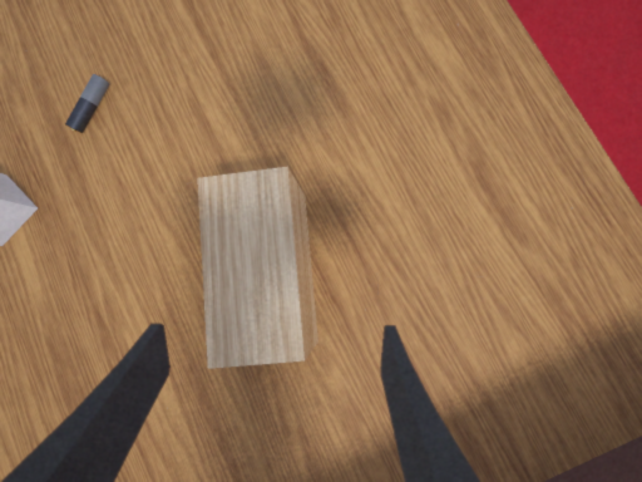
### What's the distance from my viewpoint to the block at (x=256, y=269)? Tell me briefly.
Estimated at 22.5 centimetres.

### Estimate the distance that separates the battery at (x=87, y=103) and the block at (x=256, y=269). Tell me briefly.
About 23.0 centimetres, straight-line.

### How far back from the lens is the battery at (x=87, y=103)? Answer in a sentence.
I'd say 32.0 centimetres.

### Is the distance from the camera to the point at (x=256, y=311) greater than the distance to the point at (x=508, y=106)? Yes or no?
no

